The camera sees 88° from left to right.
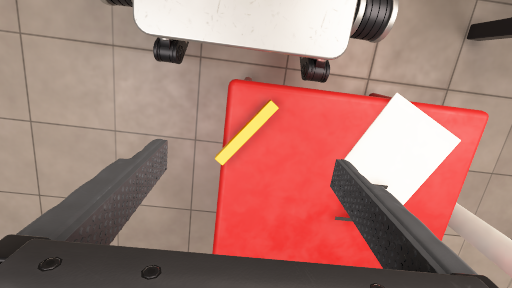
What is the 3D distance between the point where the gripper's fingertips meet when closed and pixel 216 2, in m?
0.326

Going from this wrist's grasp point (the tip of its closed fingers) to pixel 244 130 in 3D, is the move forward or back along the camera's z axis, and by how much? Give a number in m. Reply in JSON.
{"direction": "forward", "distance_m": 0.306}

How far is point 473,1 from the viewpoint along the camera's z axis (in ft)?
2.940

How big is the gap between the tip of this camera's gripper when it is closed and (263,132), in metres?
0.333

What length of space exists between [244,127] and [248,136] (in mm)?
19

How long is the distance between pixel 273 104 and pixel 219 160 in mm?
153

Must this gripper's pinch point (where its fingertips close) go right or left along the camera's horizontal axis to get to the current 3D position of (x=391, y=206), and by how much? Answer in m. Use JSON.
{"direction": "right", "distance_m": 0.074}

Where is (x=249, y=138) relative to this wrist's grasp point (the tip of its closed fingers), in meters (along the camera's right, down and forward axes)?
(-0.010, -0.027, 0.333)

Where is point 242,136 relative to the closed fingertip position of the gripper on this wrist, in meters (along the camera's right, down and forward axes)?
(-0.023, -0.030, 0.309)

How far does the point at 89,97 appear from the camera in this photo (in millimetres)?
954

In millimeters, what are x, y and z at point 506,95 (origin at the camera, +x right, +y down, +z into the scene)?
(932, -180, 993)

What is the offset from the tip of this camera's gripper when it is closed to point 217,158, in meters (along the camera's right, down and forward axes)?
(-0.073, 0.013, 0.321)

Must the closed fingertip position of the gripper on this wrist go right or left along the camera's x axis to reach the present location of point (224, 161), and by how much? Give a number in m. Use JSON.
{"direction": "left", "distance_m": 0.059}

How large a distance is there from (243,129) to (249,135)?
1.7cm

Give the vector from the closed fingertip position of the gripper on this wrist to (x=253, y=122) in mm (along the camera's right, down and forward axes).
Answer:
(-1, -56, 301)

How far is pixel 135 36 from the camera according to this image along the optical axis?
90.0 cm

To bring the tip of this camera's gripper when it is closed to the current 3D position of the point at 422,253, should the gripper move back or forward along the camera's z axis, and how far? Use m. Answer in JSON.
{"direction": "back", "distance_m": 0.102}

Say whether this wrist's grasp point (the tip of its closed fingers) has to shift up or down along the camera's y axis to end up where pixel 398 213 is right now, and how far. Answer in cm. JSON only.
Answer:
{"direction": "down", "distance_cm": 1.9}

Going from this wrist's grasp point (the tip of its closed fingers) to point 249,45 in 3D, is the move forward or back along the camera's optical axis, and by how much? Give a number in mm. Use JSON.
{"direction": "forward", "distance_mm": 234}

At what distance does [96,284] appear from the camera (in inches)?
2.39
